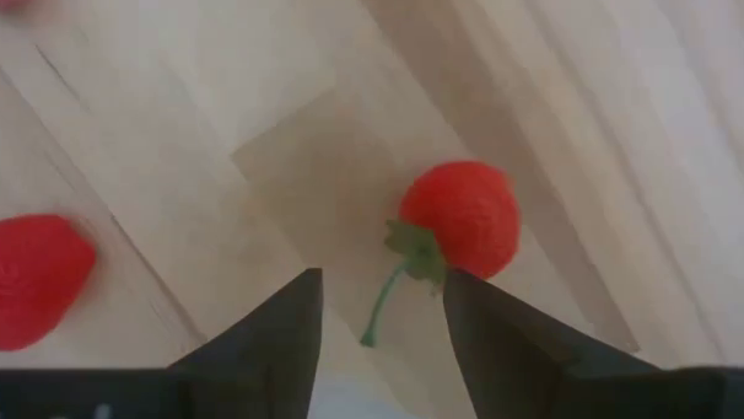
The lateral shift required before the jaws line up with the red strawberry at column 28, row 258 is 109 millimeters to the left.
Relative to the gripper's fingertips, the thin stem is positioned 4 millimeters to the left, 40 millimeters down and 26 millimeters forward.
The red strawberry at column 28, row 258 lies ahead of the gripper tips, along the gripper axis, by 11 millimeters.
